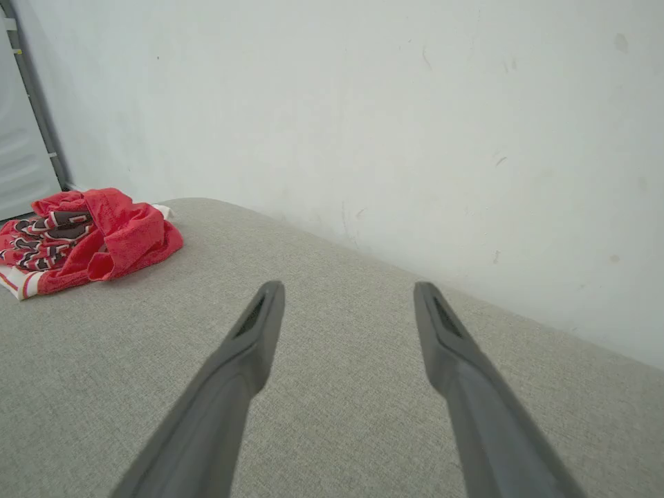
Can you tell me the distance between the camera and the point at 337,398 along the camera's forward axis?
0.767 feet

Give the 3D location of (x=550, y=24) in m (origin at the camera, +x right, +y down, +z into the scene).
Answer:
(0.219, -0.226, 0.323)

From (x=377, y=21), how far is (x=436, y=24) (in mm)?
83

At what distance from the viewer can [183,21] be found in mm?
671

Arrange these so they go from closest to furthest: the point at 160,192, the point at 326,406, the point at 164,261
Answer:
the point at 326,406
the point at 164,261
the point at 160,192

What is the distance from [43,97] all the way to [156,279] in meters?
1.565

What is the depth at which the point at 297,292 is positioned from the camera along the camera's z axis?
345mm

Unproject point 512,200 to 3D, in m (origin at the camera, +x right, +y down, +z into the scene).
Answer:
(0.224, -0.061, 0.414)

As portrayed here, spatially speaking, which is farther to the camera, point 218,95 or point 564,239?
point 218,95

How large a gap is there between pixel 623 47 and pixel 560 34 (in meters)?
0.058

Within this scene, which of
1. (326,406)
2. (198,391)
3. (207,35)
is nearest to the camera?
(198,391)

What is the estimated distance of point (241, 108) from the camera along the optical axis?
66.6 centimetres

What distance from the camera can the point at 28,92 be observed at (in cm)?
129.5

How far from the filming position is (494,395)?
0.066 metres

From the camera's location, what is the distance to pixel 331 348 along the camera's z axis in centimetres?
27.5

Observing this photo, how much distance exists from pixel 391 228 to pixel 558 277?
0.800ft

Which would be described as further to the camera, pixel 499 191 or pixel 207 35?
pixel 207 35

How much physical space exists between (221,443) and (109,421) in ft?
0.669

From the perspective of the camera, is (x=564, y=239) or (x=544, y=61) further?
(x=564, y=239)

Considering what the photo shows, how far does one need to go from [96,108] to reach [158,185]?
364mm

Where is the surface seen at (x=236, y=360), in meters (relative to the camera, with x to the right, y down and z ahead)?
(-0.022, 0.026, 0.081)

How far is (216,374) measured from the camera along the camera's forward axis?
0.077 m

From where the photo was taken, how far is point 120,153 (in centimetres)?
110.2
